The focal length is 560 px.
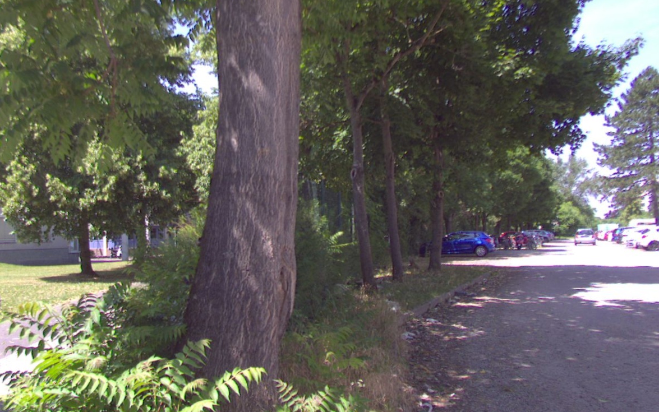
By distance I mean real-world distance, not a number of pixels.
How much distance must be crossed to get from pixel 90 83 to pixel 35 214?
49.5 ft

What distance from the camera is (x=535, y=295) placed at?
12410 mm

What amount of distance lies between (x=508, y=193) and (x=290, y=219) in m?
58.5

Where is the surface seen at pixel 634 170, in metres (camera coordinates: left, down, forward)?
(-29.48, -3.33, 60.75)

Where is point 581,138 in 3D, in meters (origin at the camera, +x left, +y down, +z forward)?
(-7.27, -1.91, 17.94)

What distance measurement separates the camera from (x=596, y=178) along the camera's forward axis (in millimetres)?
68424

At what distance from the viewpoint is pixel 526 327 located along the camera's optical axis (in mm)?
8363

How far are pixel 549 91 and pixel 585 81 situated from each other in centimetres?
85

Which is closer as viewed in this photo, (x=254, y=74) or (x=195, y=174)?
(x=254, y=74)

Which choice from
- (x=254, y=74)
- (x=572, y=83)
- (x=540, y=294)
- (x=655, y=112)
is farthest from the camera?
(x=655, y=112)

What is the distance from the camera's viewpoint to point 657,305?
10810mm

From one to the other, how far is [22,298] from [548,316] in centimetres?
1036

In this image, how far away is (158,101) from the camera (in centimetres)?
380

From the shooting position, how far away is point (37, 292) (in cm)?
1313

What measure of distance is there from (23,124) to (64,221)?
14693 mm

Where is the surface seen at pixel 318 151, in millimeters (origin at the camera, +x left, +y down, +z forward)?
(361, -1482, 16000)

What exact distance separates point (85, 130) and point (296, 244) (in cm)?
189

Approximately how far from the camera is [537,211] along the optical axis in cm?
7505

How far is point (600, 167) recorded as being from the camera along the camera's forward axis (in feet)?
220

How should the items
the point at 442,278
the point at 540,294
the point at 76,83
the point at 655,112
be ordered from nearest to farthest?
the point at 76,83
the point at 540,294
the point at 442,278
the point at 655,112

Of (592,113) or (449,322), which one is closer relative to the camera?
(449,322)

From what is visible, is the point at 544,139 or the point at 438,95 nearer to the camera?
the point at 438,95

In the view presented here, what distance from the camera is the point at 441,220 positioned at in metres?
16.8
